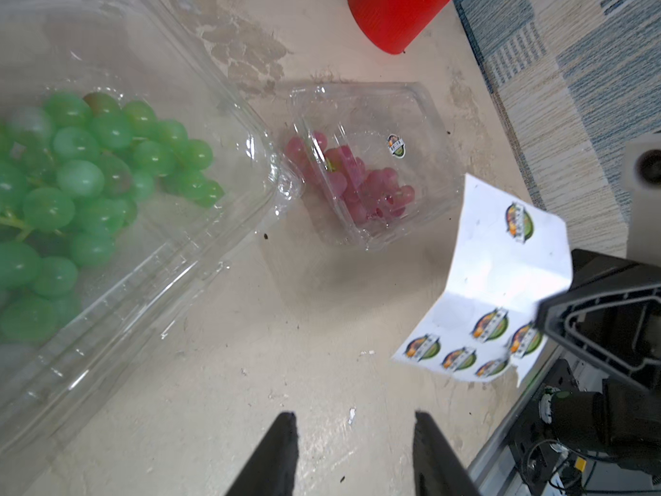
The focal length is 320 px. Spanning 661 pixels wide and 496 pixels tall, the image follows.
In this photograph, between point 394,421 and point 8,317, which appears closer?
point 8,317

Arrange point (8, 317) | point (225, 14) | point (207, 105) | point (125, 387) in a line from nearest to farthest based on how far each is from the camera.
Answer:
point (8, 317) → point (125, 387) → point (207, 105) → point (225, 14)

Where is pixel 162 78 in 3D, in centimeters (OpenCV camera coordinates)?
(-12.6, -12.1, 25.7)

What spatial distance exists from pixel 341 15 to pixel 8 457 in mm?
469

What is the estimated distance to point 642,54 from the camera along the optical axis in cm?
46.9

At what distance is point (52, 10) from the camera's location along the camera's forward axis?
23.0cm

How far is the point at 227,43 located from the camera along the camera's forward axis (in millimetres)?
299

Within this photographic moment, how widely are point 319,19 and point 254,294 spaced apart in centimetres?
31.6

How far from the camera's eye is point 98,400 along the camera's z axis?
0.185 meters

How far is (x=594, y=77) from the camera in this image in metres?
0.524

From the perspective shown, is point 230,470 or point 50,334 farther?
point 230,470

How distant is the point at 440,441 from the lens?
0.072 metres

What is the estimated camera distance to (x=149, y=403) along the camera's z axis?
196 mm

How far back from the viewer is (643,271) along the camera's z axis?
0.172 metres

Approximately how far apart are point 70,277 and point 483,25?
0.804m

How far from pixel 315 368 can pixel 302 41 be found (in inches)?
12.38

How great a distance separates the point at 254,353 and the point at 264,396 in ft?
0.093

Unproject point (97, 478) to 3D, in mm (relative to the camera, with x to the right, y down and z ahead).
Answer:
(-118, 111, 176)

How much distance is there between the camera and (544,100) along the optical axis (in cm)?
59.0

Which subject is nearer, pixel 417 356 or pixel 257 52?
pixel 417 356

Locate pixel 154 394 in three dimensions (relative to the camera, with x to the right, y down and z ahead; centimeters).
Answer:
(-10.2, 8.0, 19.8)

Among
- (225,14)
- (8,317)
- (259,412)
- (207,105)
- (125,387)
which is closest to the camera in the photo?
(8,317)

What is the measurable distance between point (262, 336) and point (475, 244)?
6.31 inches
